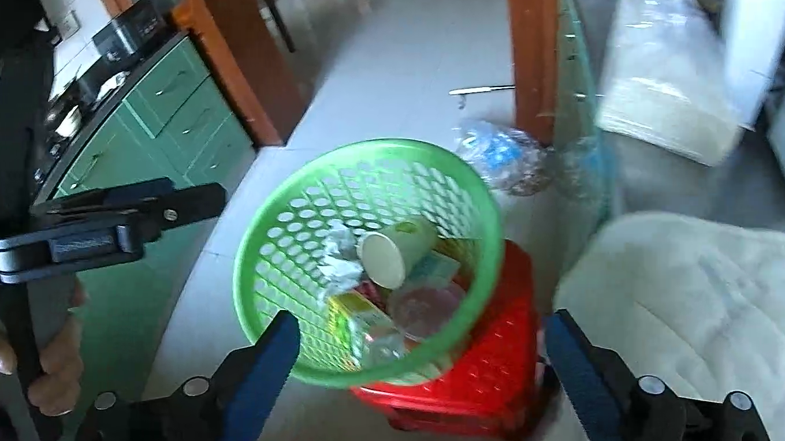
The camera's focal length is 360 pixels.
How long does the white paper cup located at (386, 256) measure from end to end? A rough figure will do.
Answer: ~0.10 m.
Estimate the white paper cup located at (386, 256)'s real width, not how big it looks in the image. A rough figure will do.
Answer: ~0.06 m.
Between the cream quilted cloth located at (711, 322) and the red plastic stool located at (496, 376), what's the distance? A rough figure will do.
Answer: ~0.35 m.
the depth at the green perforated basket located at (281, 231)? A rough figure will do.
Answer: ~0.39 m.
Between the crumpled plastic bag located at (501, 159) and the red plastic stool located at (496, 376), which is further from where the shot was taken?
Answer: The crumpled plastic bag.
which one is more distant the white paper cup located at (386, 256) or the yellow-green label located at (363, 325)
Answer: The white paper cup.
